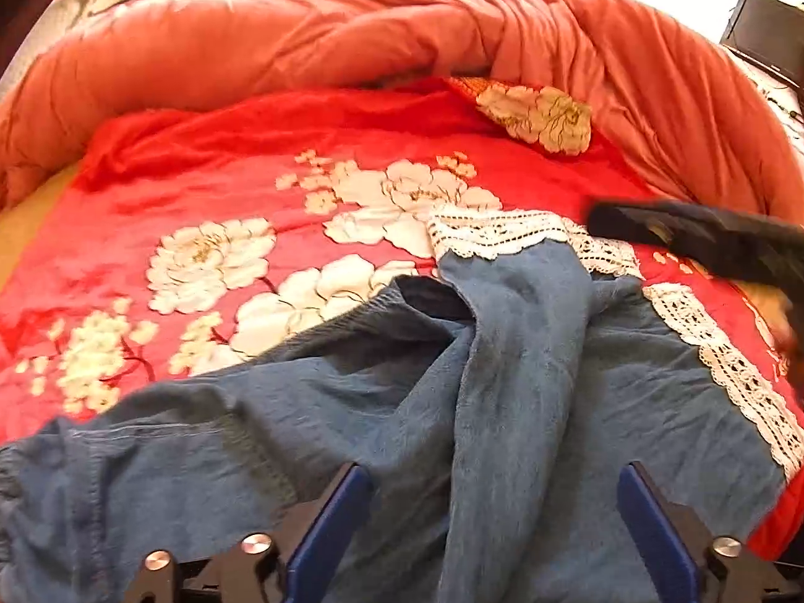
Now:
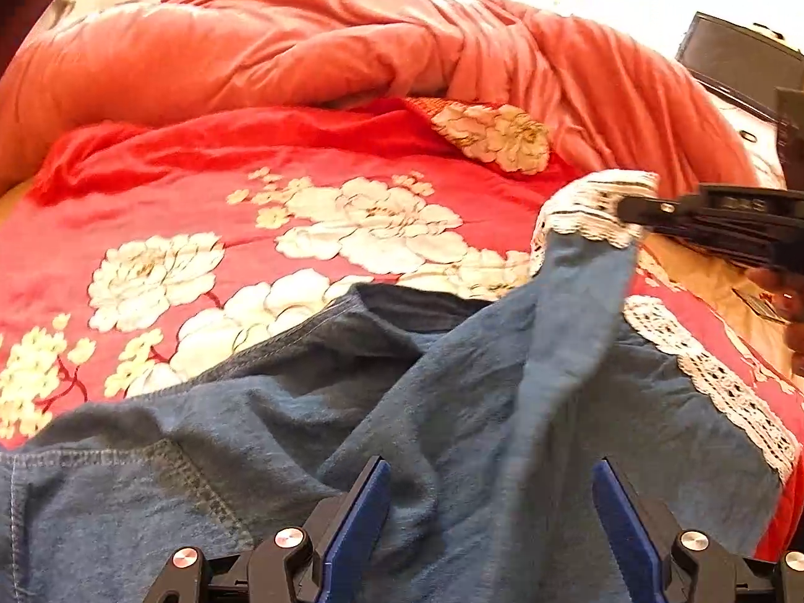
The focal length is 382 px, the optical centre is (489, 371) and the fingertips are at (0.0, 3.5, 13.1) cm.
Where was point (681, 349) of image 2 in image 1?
[704, 340]
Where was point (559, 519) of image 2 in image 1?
[561, 495]
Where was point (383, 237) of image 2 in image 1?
[426, 221]
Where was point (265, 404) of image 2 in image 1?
[316, 383]
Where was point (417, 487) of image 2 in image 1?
[444, 463]
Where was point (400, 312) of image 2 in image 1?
[438, 300]
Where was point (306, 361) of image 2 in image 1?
[354, 344]
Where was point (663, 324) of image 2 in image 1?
[690, 313]
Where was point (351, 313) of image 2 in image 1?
[391, 304]
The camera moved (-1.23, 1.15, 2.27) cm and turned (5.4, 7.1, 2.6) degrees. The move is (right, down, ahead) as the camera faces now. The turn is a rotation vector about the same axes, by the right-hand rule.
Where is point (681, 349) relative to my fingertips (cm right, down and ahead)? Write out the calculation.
In image 1: (704, 340)
Lens distortion: too large to triangulate
Estimated depth ≈ 27.3 cm
Right of the camera ≈ 15.2 cm
Down from the camera ≈ -1.7 cm
Offset = (right, down, depth) − fingertips = (15.2, -1.7, 27.3) − (0.0, 3.5, 13.1) = (15.2, -5.2, 14.2) cm
Between the fingers? no
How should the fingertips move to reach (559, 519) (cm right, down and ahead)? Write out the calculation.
In image 1: (561, 495)
Lens distortion: small
Without the rotation = (561, 495) rotated by (-5.4, -7.1, -2.6) degrees = (521, 531)
Shift in x = 521 − 559 = -38 px
Pixels from centre = 521 − 489 = 32 px
Depth = (focal length × move right − pixels from centre × move ahead) ÷ shift = (382 × (-1.23) − 32 × 2.27) ÷ (-38) = (-469.86 − 72.64) ÷ (-38) = -542.5 ÷ (-38) = 14.3 cm
Right of the camera ≈ 2.8 cm
Down from the camera ≈ 5.9 cm
Offset = (right, down, depth) − fingertips = (2.8, 5.9, 14.3) − (0.0, 3.5, 13.1) = (2.8, 2.4, 1.2) cm
Between the fingers? no
